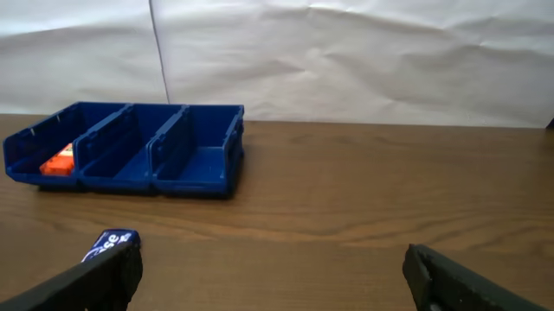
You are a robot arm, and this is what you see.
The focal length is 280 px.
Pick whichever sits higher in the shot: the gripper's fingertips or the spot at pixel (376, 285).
the gripper's fingertips
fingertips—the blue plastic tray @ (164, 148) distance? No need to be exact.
roughly 32 cm
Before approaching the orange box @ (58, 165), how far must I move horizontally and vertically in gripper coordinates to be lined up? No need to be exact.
left: 30 cm / down: 12 cm
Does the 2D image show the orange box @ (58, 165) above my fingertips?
yes
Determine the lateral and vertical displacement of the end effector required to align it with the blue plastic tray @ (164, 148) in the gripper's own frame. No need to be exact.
left: 15 cm / down: 9 cm
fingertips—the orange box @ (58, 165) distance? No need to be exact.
roughly 41 cm
